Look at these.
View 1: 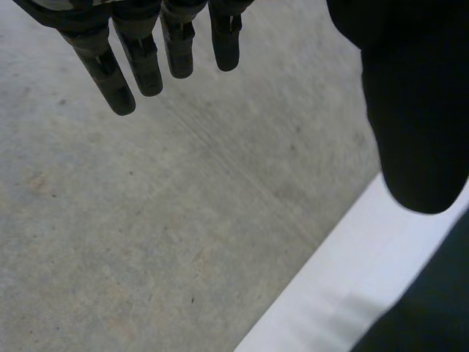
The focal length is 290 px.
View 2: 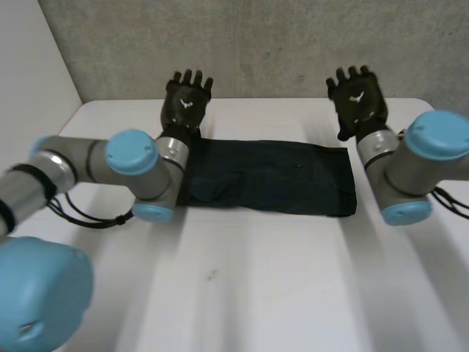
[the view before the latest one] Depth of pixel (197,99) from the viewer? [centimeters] Close to 52.3 cm.
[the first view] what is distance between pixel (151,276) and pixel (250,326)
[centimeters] Roughly 17.7 cm in a straight line.
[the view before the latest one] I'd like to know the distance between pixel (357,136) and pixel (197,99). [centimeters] Around 31.4 cm, point to point.
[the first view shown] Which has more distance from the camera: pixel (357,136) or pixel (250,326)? Probably pixel (357,136).
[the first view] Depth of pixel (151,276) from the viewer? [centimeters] It's about 45.3 cm away.
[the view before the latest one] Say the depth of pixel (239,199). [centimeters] Close to 49.8 cm.
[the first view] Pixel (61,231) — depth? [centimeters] Its depth is about 44.6 cm.
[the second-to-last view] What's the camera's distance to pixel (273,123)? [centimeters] Its depth is about 53.6 cm.
